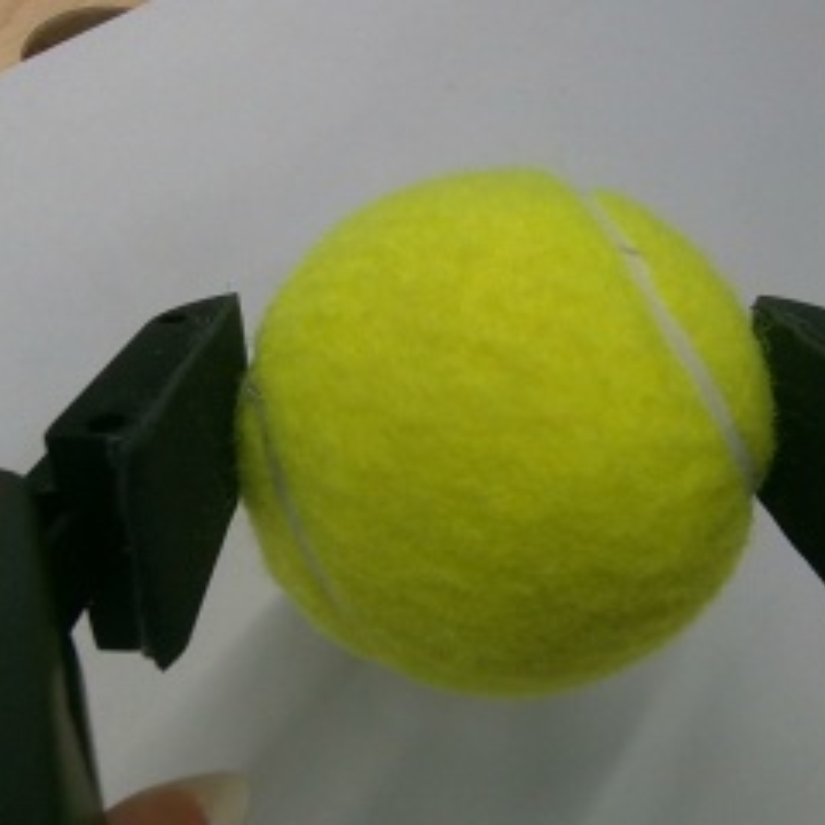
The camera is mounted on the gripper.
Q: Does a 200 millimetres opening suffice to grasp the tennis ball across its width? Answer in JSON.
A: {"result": true}
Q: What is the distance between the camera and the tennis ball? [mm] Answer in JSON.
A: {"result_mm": 77}
